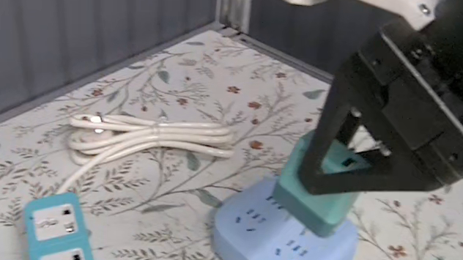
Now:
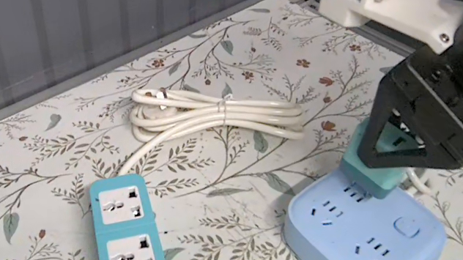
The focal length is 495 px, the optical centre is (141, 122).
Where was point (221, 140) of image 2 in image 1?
[156, 161]
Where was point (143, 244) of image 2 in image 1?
[76, 258]
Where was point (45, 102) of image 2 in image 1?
out of view
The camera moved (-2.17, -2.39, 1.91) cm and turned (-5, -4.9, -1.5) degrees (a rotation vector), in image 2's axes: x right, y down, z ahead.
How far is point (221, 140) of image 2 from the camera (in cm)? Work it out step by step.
In image 1: (156, 161)
Lens distortion: small
Without the rotation = (156, 161) rotated by (5, 4.9, 1.5) degrees = (198, 119)
Parallax in x = 198 − 221 = -23 px
Pixels from centre = 198 − 141 = 57 px
Depth = (focal length × move right − pixels from centre × move ahead) ÷ parallax = (495 × (-2.17) − 57 × 1.91) ÷ (-23) = (-1074.15 − 108.87) ÷ (-23) = -1183.02 ÷ (-23) = 51.4 cm
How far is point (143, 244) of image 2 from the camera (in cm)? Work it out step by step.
In image 1: (76, 258)
Lens distortion: small, but non-square pixels can throw off triangulation
Estimated depth ≈ 38.2 cm
